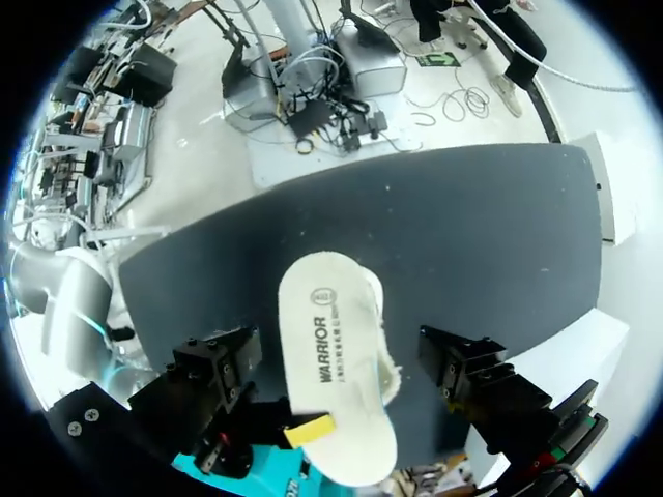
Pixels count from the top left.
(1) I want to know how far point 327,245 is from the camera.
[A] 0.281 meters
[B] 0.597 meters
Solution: [A]
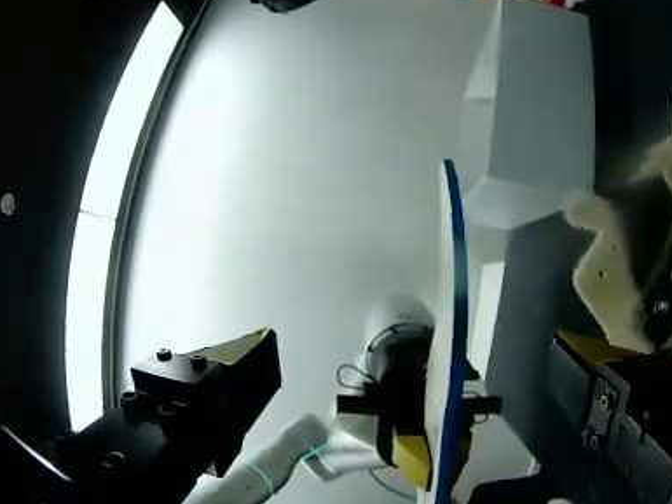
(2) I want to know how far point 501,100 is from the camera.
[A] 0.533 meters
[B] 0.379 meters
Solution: [B]
